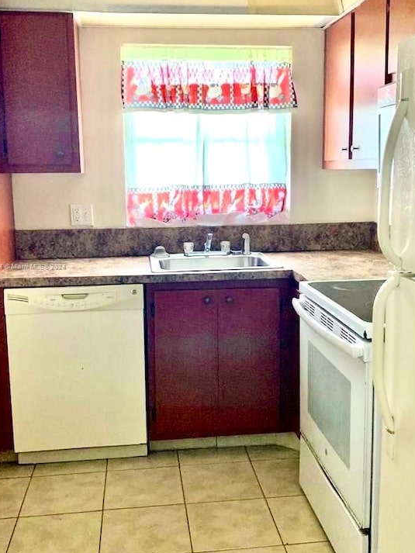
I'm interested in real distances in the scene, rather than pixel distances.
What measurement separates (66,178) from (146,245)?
550 mm

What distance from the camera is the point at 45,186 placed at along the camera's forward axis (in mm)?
3033

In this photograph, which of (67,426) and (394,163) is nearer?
(394,163)

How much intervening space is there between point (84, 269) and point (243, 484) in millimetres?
1210

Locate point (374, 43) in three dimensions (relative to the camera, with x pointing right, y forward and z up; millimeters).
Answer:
(706, 2410, 989)

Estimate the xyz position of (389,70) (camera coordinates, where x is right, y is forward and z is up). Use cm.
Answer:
(73, 229, 83)

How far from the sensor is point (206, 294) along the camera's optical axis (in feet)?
8.64

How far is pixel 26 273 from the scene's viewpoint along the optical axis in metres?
2.62

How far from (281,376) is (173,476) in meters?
0.68

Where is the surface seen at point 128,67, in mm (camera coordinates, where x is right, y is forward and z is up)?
(-408, 2953, 1081)

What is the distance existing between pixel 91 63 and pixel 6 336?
145 centimetres

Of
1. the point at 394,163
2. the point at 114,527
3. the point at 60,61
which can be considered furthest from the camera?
the point at 60,61

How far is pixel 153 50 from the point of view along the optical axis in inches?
117

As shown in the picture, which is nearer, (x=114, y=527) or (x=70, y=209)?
(x=114, y=527)

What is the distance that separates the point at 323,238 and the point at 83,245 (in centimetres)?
134

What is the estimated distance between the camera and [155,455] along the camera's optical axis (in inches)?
110

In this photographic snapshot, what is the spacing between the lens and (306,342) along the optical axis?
7.49 ft

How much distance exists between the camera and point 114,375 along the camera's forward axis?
265 cm

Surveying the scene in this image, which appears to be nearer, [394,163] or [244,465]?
[394,163]

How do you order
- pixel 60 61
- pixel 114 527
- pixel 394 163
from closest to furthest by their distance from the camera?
pixel 394 163 → pixel 114 527 → pixel 60 61

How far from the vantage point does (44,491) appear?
8.21ft

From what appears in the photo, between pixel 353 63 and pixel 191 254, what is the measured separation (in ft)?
4.05

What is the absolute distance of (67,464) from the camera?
107 inches
